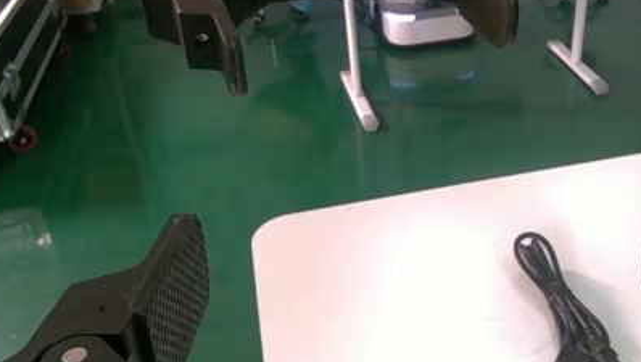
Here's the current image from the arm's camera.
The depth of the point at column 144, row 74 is 2.9 metres.
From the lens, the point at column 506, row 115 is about 2.4 metres away.
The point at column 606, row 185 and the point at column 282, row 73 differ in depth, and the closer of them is the point at column 606, row 185.
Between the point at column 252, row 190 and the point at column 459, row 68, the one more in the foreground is the point at column 252, row 190.
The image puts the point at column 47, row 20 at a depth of 2.9 metres.
